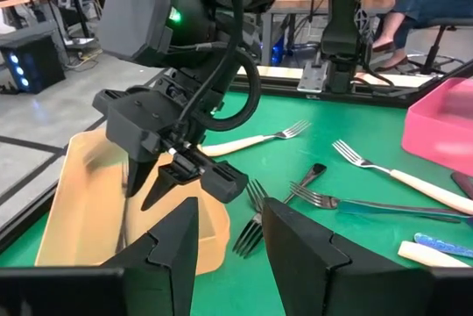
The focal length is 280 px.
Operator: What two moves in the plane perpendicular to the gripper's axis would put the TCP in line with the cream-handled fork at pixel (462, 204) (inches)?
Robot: right: 12.1 inches, down: 4.4 inches
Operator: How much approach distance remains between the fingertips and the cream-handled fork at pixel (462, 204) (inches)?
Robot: ~8.3 inches
